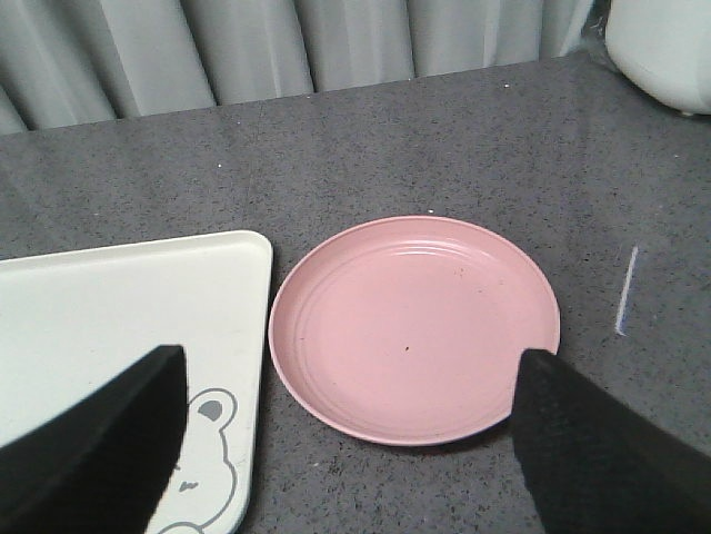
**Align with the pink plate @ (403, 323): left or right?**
right

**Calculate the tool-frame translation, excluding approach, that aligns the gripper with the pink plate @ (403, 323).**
right by 3.8 cm; down by 12.4 cm

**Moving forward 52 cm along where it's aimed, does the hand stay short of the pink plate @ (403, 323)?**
no

